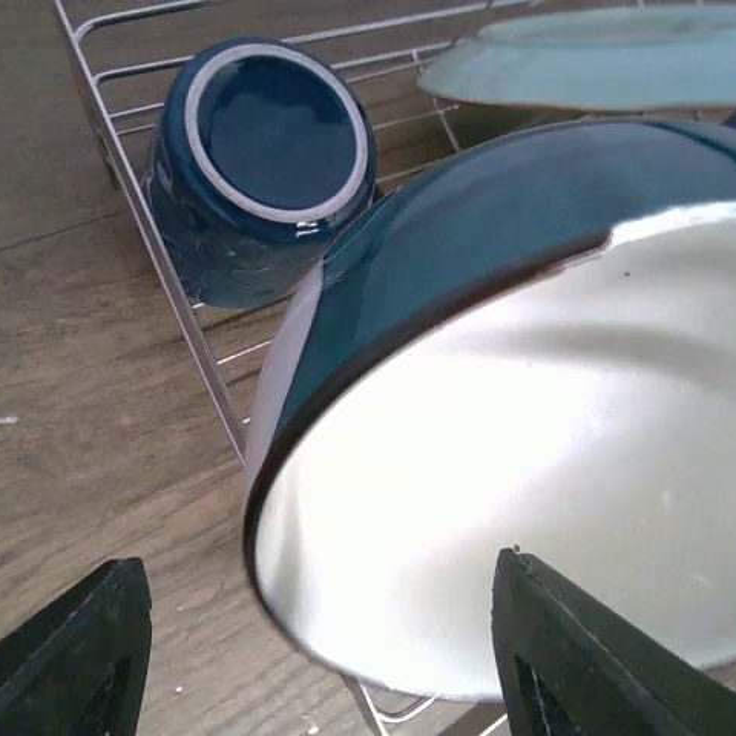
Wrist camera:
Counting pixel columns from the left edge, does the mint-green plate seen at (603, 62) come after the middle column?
Yes.
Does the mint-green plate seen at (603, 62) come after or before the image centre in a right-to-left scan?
Before.
